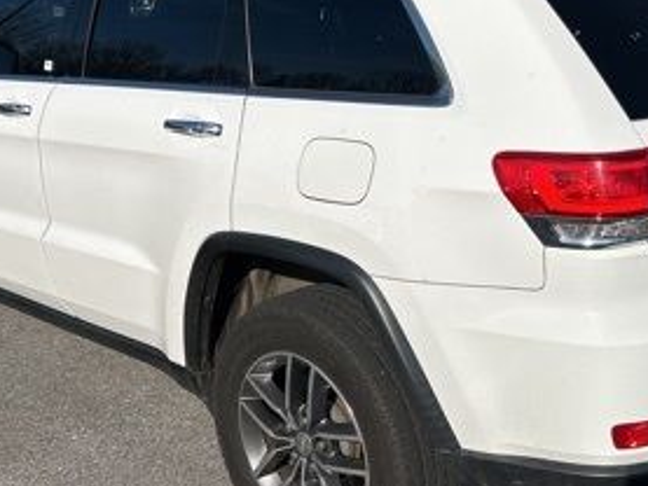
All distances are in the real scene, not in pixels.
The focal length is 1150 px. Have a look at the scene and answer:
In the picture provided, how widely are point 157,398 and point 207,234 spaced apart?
1302 millimetres

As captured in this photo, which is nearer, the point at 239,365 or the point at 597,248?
the point at 597,248

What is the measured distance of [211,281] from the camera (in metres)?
3.21

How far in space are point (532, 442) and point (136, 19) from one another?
5.91ft

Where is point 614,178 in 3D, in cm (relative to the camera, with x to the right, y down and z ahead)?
(61, -14, 244)

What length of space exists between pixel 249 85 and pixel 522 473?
1.23m

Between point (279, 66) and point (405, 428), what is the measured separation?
39.3 inches

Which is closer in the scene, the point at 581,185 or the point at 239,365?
the point at 581,185

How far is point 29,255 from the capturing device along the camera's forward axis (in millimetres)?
3929

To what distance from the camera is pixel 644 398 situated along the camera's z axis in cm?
252

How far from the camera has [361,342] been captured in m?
2.80

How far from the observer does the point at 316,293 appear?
2.93 metres

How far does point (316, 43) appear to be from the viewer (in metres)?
2.97

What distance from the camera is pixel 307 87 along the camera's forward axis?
116 inches

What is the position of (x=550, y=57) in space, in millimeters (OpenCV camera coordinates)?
(505, -414, 2533)

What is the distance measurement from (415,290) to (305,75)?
677 mm

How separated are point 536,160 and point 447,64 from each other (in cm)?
34

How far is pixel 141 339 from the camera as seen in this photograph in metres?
3.57

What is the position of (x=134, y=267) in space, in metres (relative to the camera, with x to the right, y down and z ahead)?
(-0.57, 0.07, 3.45)

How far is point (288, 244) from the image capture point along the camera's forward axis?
2.89 m
